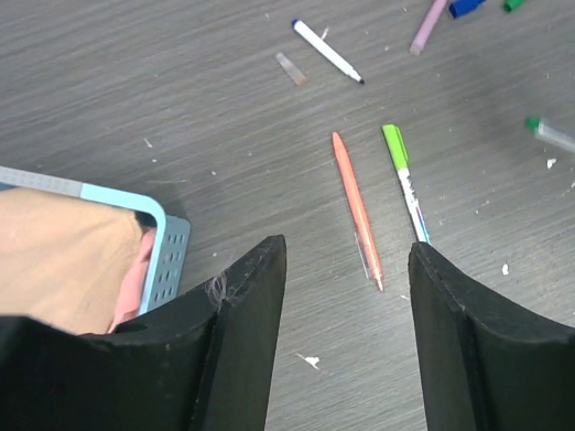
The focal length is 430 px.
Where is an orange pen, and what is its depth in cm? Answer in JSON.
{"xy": [360, 216], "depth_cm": 37.9}
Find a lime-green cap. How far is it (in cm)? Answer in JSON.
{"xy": [391, 133], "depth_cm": 38.5}
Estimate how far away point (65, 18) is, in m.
0.400
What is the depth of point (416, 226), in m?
0.381
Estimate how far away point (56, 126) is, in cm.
39.1
